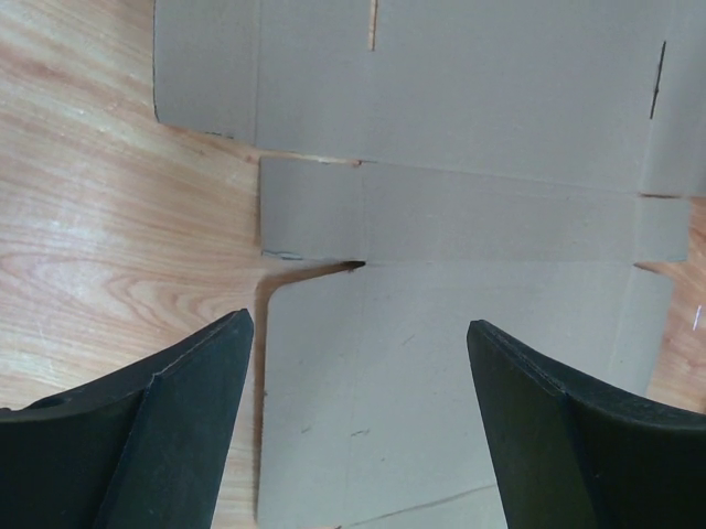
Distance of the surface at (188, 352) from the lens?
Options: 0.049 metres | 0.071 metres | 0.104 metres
0.104 metres
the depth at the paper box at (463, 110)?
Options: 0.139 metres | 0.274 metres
0.274 metres
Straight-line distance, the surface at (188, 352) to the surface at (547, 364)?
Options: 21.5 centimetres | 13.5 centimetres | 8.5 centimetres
8.5 centimetres
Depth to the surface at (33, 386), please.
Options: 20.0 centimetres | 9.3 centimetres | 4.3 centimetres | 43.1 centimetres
20.0 centimetres
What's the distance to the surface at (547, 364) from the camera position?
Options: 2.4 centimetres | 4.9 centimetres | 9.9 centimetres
9.9 centimetres
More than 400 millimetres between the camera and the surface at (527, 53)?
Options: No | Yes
No
